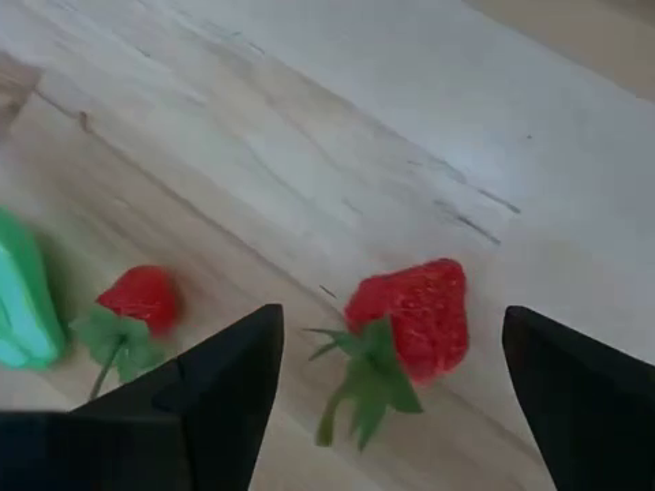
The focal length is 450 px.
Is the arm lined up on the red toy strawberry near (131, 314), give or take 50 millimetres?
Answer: Nope
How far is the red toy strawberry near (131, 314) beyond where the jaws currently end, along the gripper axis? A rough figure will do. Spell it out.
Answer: Fifteen millimetres
